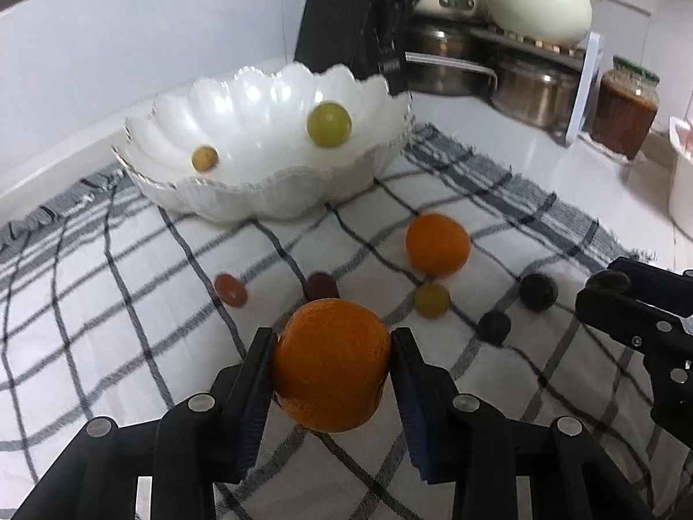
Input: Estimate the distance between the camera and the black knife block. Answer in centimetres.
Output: roughly 34.3 cm
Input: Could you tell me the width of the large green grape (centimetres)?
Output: roughly 4.6 cm
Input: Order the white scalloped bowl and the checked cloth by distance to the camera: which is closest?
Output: the checked cloth
